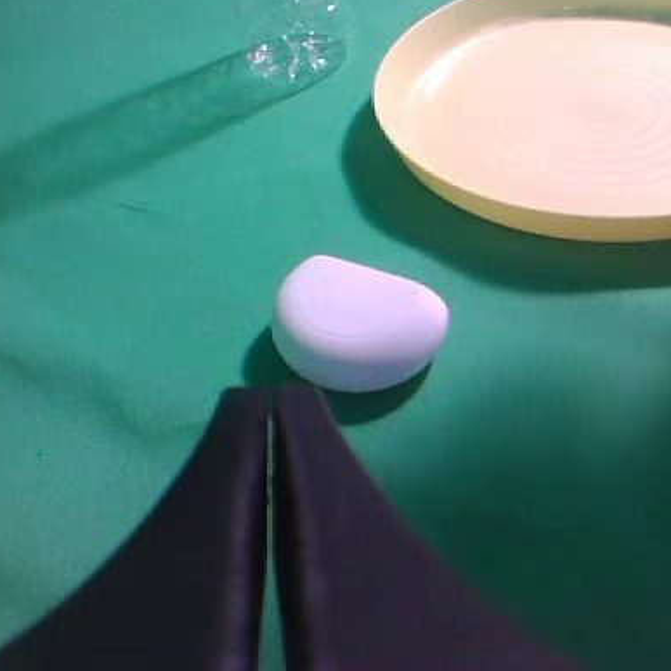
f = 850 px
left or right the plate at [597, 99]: right
